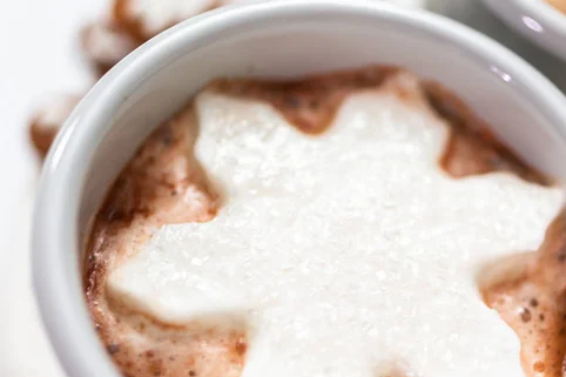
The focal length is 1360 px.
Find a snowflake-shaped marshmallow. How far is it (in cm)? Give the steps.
Location: (344, 262)
Edge pixels: (157, 230), (513, 332)
Span in pixels = √((513 − 157)² + (332 − 230)²) = 370 px
True span ≈ 5.0 cm
Distance from the camera = focal length × true span ÷ span in pixels = 1360 × 5.0 ÷ 370 = 18.4 cm
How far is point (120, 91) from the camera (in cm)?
18.1
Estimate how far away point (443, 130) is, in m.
0.200
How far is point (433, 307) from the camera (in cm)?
18.2
